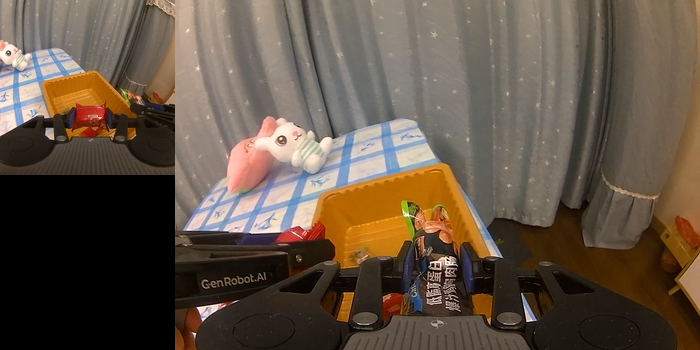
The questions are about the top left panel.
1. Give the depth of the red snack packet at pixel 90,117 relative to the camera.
12.7 centimeters
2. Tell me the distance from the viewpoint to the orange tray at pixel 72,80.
34.7 centimeters
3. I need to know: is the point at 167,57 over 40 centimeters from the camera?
yes
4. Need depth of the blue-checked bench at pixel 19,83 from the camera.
35.8 centimeters
